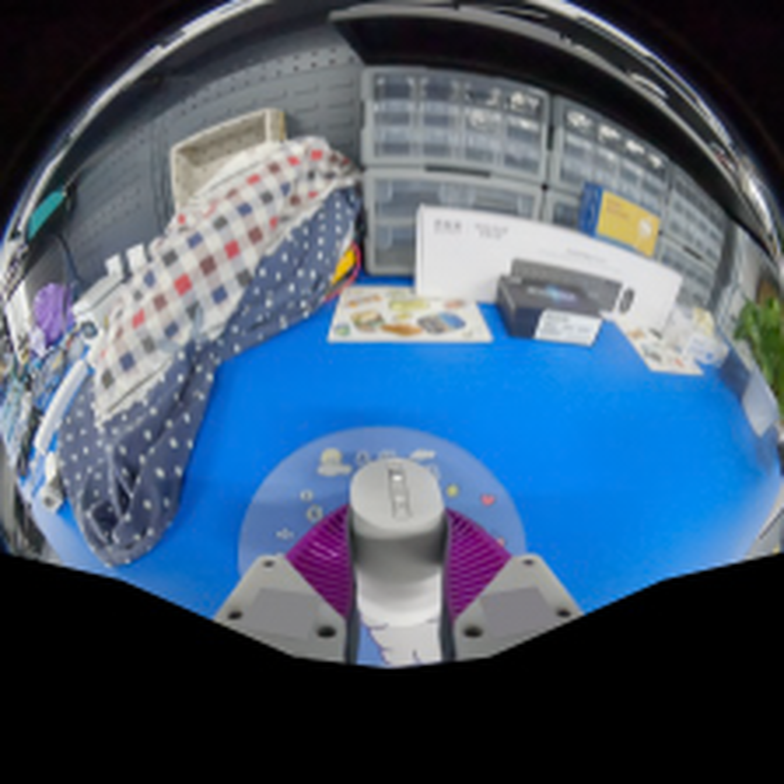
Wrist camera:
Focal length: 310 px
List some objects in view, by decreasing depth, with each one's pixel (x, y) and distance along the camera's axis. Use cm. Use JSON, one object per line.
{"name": "food picture card", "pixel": [362, 313], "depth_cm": 42.2}
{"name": "clear plastic drawer cabinet", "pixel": [393, 197], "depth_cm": 39.8}
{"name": "white cardboard box", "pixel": [460, 253], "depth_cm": 39.6}
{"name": "black box", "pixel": [533, 309], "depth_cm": 35.2}
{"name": "checkered cloth", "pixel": [211, 250], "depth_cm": 27.6}

